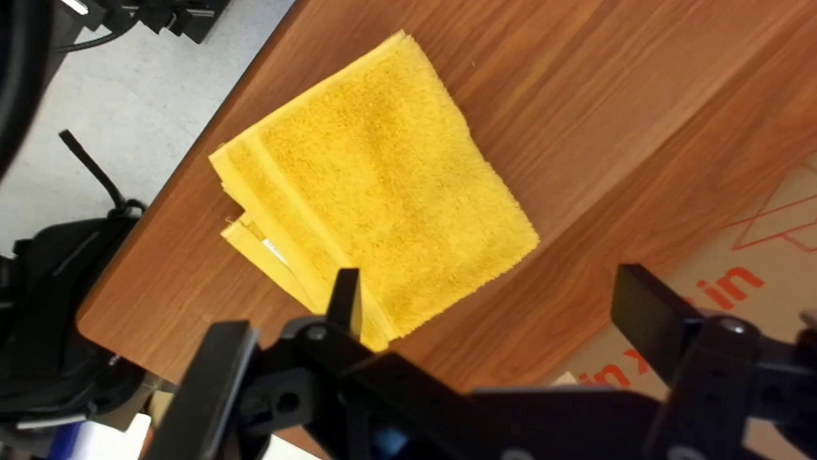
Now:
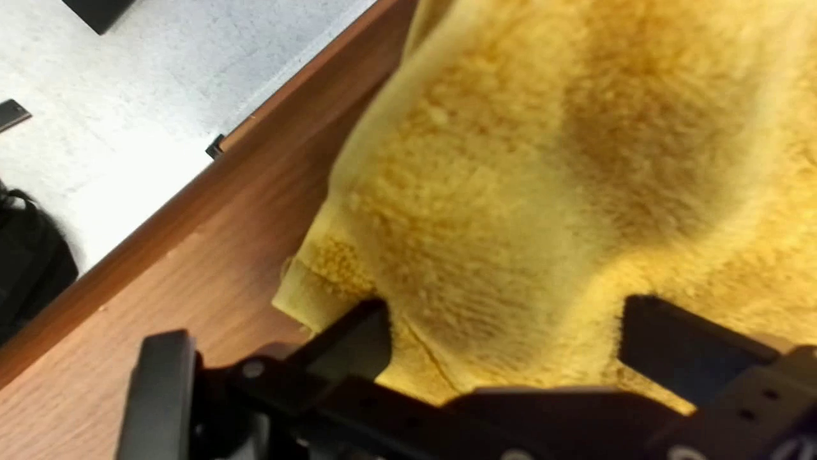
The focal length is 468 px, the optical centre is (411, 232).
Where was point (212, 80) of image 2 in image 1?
hidden
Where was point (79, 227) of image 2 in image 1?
hidden
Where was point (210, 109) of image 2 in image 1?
hidden
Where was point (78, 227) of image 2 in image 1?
hidden
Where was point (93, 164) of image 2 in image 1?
hidden
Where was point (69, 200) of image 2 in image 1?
hidden
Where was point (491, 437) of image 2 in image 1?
on the gripper
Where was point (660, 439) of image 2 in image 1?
on the gripper
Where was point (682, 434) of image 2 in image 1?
on the gripper
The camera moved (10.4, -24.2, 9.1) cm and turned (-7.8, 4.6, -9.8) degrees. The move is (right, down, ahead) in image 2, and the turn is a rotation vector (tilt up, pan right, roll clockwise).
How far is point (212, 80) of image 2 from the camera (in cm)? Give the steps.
In image 1: hidden, so can't triangulate
Depth by eye: about 88.1 cm
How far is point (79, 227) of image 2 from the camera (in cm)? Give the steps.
In image 1: hidden, so can't triangulate
Depth by eye: about 104.6 cm
